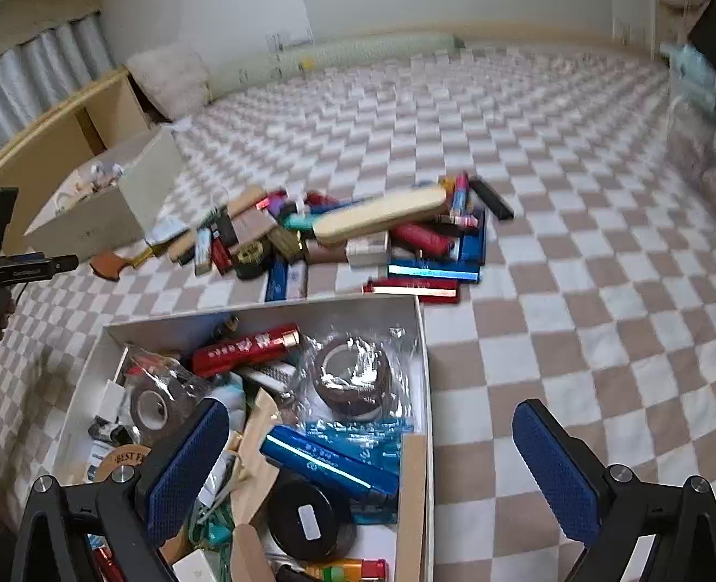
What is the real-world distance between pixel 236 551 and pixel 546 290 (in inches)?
11.46

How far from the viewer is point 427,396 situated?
161 mm

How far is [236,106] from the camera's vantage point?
0.901 meters

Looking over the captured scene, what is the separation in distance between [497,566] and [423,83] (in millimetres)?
867

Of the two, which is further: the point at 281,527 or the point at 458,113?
the point at 458,113

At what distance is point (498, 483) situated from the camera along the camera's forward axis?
162mm

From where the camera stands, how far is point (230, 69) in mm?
975

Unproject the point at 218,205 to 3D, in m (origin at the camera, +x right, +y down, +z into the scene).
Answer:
(-0.225, -0.138, 0.495)

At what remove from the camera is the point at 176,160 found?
0.631 metres

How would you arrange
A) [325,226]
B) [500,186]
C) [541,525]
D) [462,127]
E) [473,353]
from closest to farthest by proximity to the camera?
[541,525], [473,353], [325,226], [500,186], [462,127]

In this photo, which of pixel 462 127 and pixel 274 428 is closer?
pixel 274 428

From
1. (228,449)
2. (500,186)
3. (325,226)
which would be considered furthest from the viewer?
(500,186)

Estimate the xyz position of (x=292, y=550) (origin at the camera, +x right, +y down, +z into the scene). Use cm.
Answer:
(-3.8, 14.2, 14.2)

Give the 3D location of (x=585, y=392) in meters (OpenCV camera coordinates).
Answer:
(0.155, 0.068, 0.183)

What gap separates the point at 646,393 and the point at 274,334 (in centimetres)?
27.0

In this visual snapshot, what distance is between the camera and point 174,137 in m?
0.829

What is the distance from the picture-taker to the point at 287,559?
14.6cm

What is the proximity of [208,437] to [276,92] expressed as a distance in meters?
1.080

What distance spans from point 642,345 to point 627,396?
0.050 meters

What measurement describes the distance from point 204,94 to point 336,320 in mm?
1189

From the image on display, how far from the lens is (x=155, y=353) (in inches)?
11.19

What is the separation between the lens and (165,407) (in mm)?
199

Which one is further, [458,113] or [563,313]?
[458,113]
